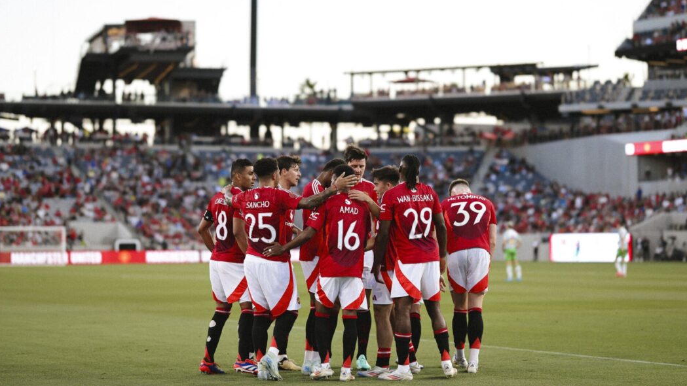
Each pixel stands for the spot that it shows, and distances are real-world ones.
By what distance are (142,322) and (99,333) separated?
239cm

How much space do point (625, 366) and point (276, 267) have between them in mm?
4581

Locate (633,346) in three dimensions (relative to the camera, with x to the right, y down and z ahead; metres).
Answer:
(4.37, 2.31, 14.42)

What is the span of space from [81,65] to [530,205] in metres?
39.2

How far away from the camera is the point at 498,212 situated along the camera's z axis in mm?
65427

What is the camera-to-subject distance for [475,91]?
78.1m

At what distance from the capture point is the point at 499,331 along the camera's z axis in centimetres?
1717

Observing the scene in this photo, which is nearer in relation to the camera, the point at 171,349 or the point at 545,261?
the point at 171,349

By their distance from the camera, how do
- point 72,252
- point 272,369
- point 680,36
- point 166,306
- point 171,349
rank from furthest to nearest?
point 680,36 > point 72,252 > point 166,306 > point 171,349 > point 272,369

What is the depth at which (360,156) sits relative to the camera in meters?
11.6

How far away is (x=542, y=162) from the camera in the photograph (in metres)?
72.2

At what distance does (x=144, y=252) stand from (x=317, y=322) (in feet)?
157

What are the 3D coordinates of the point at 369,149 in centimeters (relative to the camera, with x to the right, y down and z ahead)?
(217, -360, 7918)

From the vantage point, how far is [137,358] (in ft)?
42.9

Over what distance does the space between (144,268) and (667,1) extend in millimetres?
47956

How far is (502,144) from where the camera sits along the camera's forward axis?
76.5m

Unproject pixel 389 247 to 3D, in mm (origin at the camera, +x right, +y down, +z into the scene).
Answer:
(555, 653, 11437)

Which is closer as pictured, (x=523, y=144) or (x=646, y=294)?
(x=646, y=294)

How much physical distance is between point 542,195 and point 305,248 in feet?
187

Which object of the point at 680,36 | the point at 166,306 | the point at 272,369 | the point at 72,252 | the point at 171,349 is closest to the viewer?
the point at 272,369

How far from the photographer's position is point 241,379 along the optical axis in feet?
36.2

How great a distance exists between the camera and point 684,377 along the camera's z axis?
10950 millimetres

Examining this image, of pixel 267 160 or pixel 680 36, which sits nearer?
pixel 267 160
